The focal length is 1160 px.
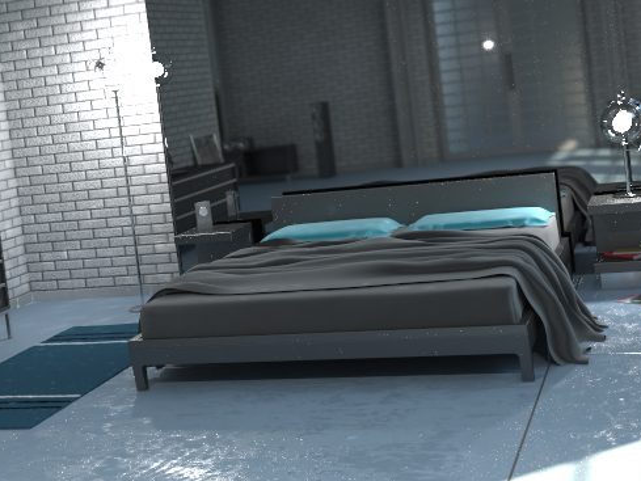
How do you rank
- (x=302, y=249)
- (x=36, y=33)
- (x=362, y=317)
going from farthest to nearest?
(x=36, y=33)
(x=302, y=249)
(x=362, y=317)

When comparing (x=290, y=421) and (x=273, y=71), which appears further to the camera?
(x=273, y=71)

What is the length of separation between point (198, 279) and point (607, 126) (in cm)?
261

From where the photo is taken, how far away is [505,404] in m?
4.90

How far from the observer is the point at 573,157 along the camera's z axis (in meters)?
7.25

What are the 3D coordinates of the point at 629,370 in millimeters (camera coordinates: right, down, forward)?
(1333, 554, 5198)

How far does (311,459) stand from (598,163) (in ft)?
11.5

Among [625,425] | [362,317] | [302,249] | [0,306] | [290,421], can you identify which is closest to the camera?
[625,425]

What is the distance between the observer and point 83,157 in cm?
836

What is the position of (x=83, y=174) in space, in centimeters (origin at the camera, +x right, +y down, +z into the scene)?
(-173, -48, 838)

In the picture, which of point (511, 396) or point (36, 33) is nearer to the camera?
point (511, 396)

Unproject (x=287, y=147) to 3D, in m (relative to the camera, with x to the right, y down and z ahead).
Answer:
(-0.22, -0.62, 7.75)

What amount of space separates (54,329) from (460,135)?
2.89m

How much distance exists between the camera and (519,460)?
13.9 ft

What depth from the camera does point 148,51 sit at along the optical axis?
8.08 meters

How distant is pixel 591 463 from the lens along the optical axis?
4.13 m

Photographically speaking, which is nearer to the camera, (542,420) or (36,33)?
(542,420)

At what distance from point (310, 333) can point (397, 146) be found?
2450 mm

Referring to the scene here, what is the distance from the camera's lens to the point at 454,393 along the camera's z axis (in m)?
5.12

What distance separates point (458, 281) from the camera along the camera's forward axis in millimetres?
5379

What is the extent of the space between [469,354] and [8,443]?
80.9 inches

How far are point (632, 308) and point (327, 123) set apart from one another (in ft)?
7.73

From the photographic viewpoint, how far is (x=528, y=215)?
22.3ft
